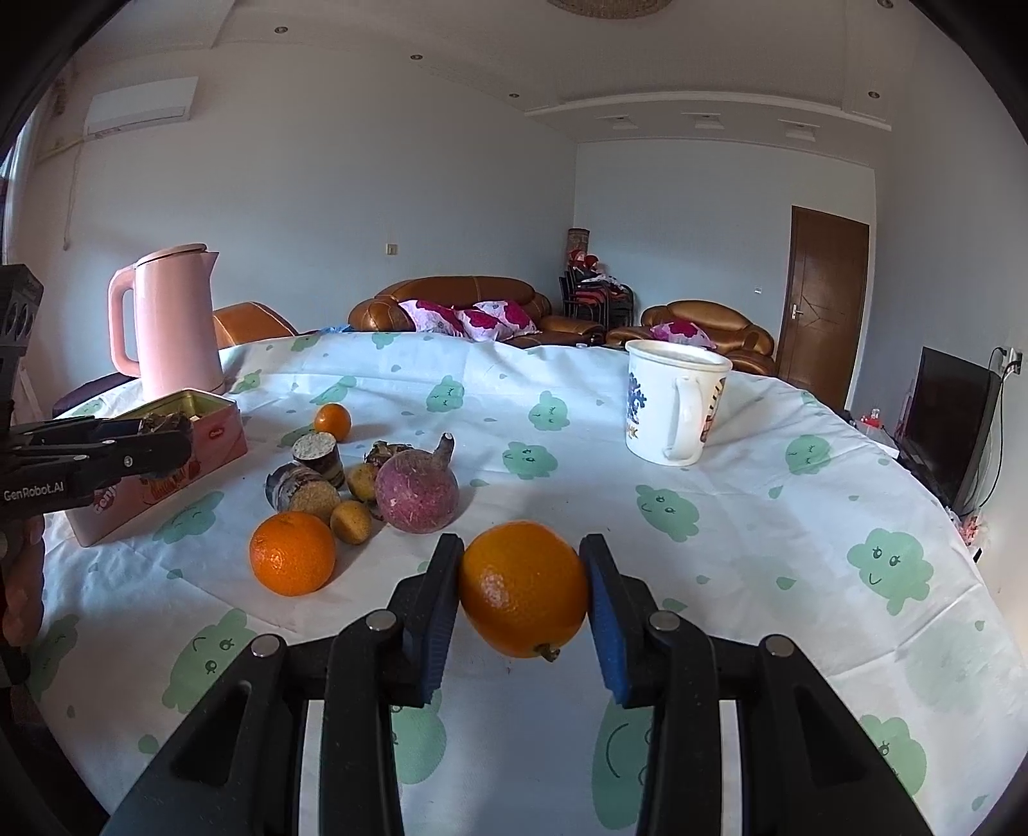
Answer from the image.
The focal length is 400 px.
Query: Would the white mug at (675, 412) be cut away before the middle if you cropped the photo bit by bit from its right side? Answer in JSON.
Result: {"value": "yes"}
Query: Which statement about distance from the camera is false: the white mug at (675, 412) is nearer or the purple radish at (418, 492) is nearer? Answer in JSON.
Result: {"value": "the white mug is nearer"}
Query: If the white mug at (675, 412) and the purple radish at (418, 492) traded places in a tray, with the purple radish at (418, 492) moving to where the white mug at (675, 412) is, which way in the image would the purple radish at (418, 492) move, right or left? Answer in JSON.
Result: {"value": "right"}
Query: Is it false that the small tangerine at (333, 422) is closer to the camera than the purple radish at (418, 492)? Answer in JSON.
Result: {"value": "yes"}
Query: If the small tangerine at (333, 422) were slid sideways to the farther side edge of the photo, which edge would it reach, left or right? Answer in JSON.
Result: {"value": "right"}
